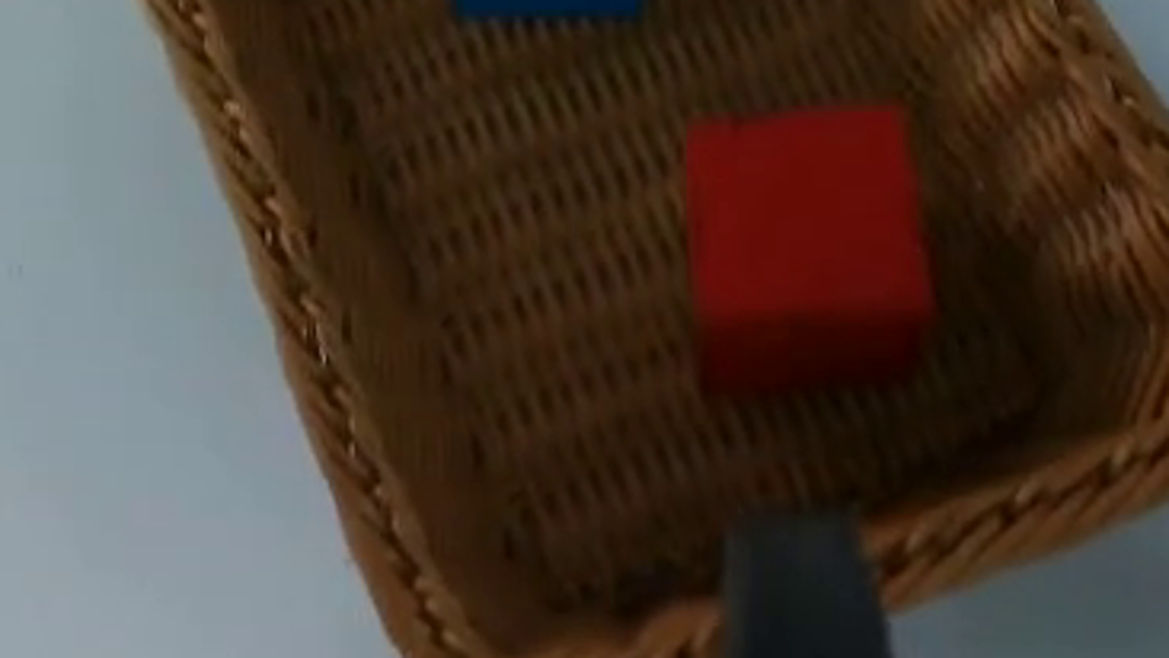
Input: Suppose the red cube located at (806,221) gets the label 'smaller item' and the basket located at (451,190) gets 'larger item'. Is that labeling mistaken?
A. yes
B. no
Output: B. no
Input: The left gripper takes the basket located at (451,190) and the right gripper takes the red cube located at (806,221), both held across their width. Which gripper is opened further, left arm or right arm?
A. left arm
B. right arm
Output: A. left arm
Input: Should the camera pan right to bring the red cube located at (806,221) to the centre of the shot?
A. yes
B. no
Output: A. yes
